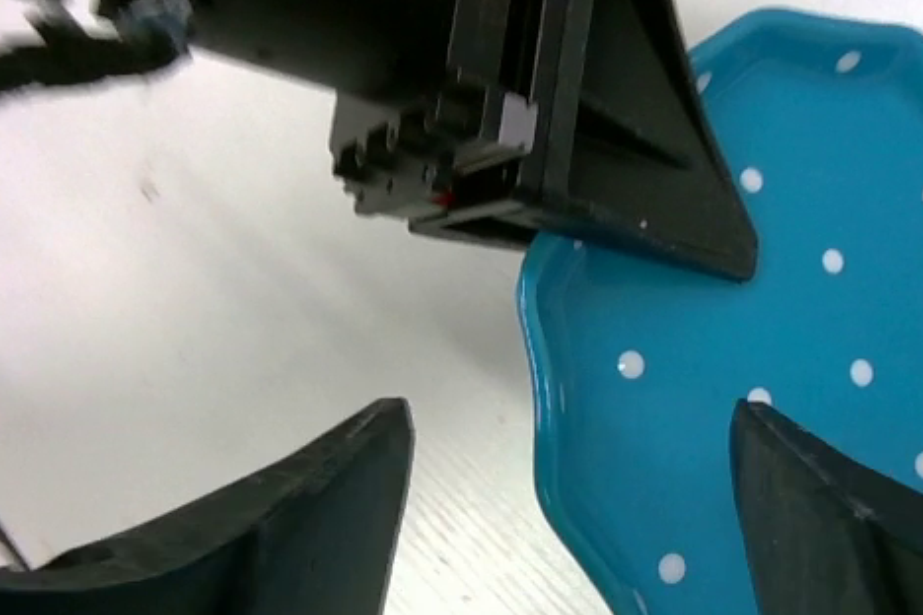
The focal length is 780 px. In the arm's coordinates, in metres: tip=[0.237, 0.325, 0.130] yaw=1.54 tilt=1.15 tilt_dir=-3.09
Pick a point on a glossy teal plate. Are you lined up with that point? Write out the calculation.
Glossy teal plate: at (890, 371)
Spot straight below the gripper: (599, 440)
Error right in the image: about 0.075 m
Error up in the image: about 0.022 m
Image right, in the arm's axes = (cos(yaw), sin(yaw)) = (cos(1.54), sin(1.54)) = (0.031, 1.000)
Image up, in the arm's axes = (-sin(yaw), cos(yaw)) = (-1.000, 0.031)
Move = error right * image right + error up * image up = 0.075 * (0.031, 1.000) + 0.022 * (-1.000, 0.031) = (-0.020, 0.076) m
Target = tip + move = (0.237, 0.325) + (-0.020, 0.076) = (0.217, 0.401) m
Distance to move = sqrt((-0.020)^2 + 0.076^2) = 0.079 m
Lined up (within 0.02 m)? 0.079 >= 0.02, so no
